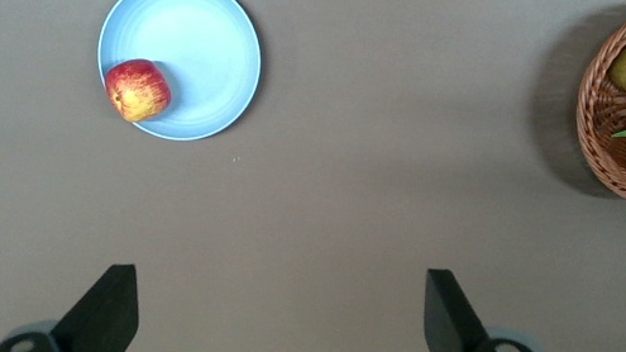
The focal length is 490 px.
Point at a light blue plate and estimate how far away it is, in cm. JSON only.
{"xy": [180, 23], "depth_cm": 60.4}
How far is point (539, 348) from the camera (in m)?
0.663
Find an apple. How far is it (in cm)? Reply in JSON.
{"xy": [138, 90], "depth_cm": 56.3}
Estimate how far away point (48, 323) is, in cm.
67.2
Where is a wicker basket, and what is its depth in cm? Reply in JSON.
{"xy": [607, 112], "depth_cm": 58.7}
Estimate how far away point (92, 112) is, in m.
0.628
